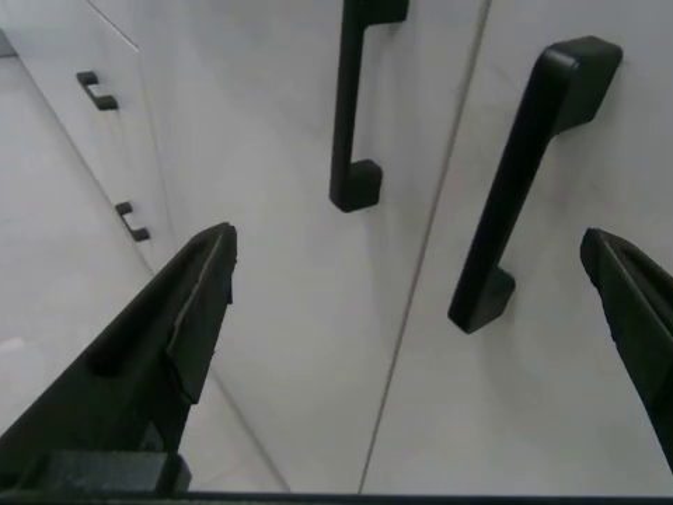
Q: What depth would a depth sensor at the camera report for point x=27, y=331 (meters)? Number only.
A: 0.865
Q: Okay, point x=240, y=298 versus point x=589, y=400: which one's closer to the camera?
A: point x=589, y=400
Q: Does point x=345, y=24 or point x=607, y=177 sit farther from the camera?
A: point x=345, y=24
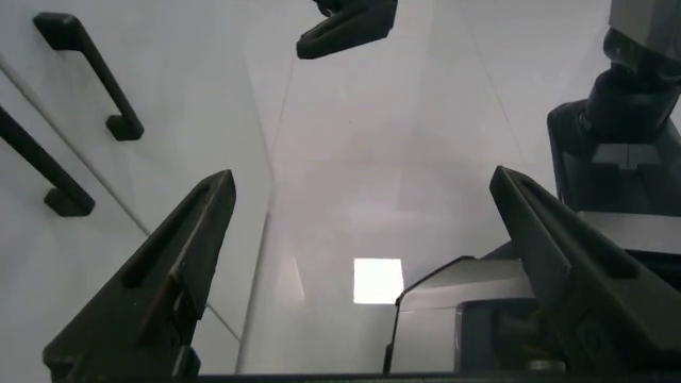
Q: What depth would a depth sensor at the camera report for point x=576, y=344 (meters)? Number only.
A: 0.083
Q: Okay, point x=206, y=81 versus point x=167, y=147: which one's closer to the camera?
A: point x=167, y=147
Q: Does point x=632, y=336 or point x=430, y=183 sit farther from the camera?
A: point x=430, y=183
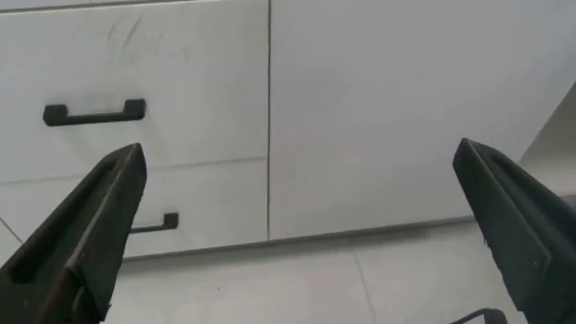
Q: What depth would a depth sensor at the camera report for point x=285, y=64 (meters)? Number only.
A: 0.433
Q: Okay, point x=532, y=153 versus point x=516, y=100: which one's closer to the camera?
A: point x=516, y=100
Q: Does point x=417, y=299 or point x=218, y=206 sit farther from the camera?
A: point x=417, y=299
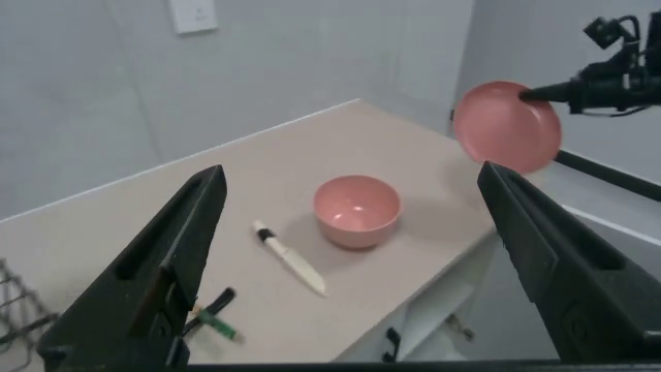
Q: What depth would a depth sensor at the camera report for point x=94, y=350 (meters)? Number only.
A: 0.061
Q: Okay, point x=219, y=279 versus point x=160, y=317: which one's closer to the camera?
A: point x=160, y=317
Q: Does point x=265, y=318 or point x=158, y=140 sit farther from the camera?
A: point x=158, y=140
